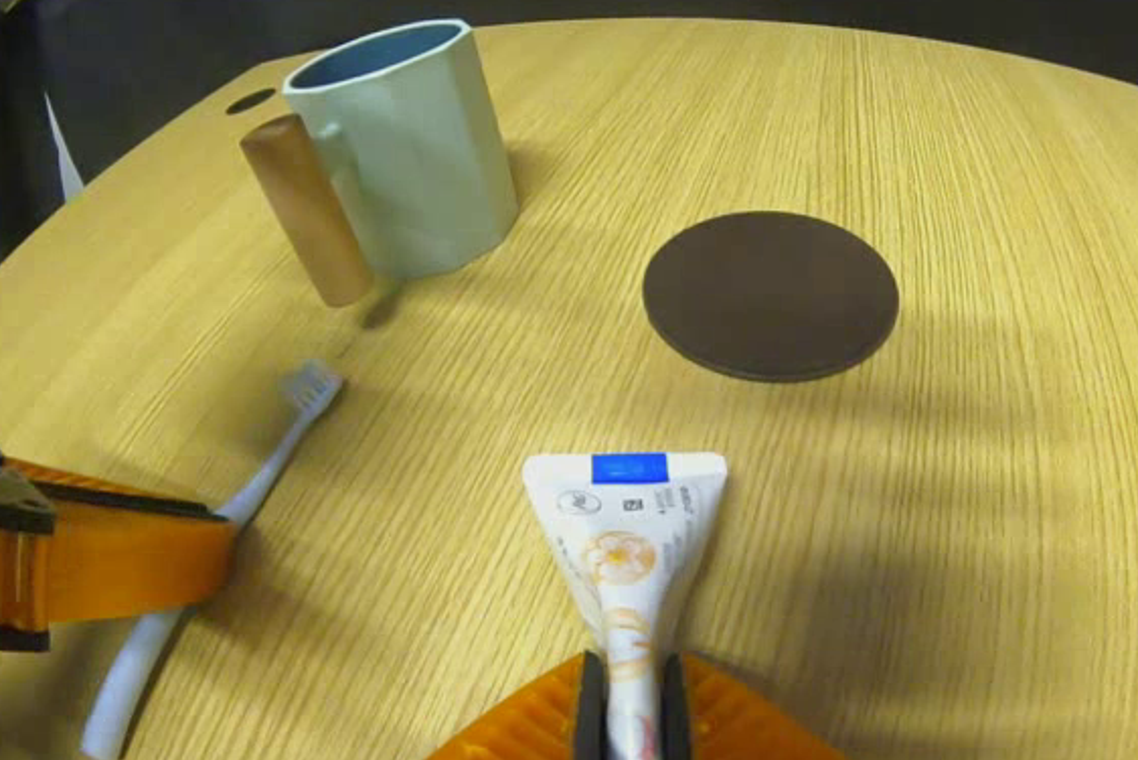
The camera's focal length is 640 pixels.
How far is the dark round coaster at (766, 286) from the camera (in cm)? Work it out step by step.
Actual size ≈ 9.8 cm
Edges: (644, 295), (898, 295)
Size in pixels = 898 − 644 = 254 px
Distance from the camera = focal length × actual size / size in pixels = 640 × 9.8 / 254 = 24.7 cm
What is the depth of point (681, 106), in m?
0.344
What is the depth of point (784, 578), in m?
0.169
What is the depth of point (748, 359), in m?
0.217
